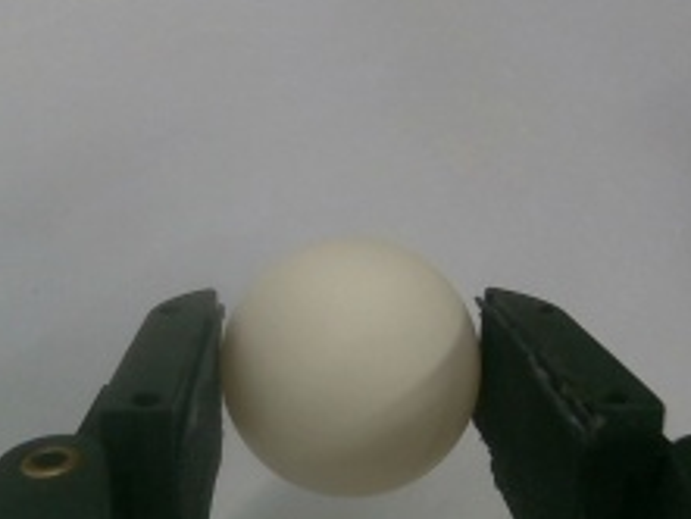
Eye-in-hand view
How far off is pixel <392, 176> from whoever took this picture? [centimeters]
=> Maybe 24.0 centimeters.
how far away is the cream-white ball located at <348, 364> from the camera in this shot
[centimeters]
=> I'd say 7.8 centimeters.
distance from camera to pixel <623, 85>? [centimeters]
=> I'd say 31.5 centimeters.
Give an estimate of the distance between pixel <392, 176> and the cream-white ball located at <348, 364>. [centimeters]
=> It's about 16.8 centimeters.
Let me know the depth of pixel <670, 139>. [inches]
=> About 11.8 inches.
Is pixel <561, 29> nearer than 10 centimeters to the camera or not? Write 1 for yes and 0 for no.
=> 0
